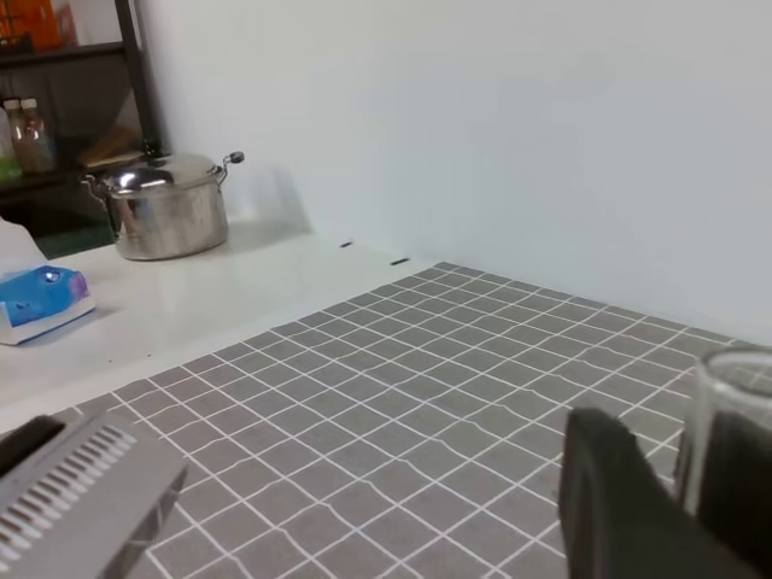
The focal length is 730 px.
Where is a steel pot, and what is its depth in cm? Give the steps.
Location: (164, 208)
Endpoints: (162, 158), (179, 255)
Span in pixels = sqrt((179 - 162)^2 + (255 - 158)^2) = 98 px
Real span ≈ 16.2 cm
Depth = focal length * real span / span in pixels = 730 * 16.2 / 98 = 120.7 cm
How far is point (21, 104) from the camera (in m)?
1.79
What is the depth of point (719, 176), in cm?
70.1
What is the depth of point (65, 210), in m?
1.86
